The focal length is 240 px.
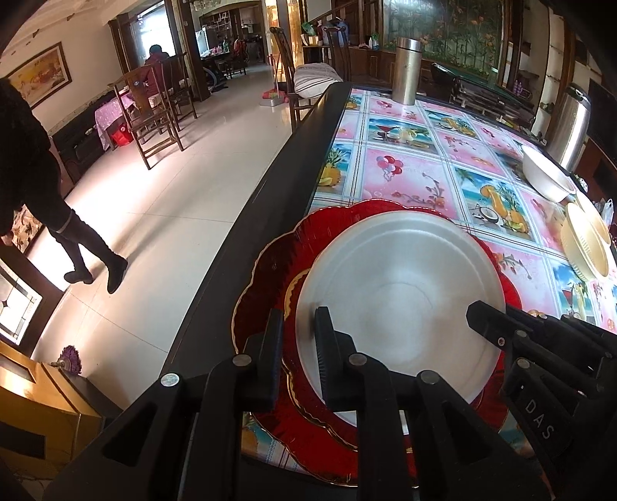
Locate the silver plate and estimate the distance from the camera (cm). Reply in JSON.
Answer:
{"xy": [401, 278], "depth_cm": 15.3}

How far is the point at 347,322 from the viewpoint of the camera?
14.4 centimetres

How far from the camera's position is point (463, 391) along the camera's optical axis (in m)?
0.095

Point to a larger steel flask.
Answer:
[571, 127]

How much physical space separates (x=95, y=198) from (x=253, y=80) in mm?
3682

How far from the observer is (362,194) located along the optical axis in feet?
0.862

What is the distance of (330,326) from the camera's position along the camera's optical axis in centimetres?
10.0

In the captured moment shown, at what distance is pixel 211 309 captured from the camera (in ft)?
0.613

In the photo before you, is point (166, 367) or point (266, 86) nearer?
point (166, 367)

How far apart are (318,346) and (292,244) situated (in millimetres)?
94

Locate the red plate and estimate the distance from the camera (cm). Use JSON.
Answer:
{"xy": [270, 270], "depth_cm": 16.1}

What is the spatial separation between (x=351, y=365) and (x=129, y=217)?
196.1cm

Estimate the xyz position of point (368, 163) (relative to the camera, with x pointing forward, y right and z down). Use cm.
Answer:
(30.3, 10.1, -12.4)

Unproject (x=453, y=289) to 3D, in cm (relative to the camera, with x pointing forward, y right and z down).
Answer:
(13.5, 10.8, 2.5)

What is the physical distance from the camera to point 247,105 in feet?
8.850

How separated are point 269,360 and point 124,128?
390.0 centimetres

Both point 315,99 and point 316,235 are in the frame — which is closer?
point 316,235

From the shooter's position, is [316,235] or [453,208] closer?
[316,235]

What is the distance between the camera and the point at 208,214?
4.593ft

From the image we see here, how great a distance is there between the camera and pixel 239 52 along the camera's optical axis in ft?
13.179
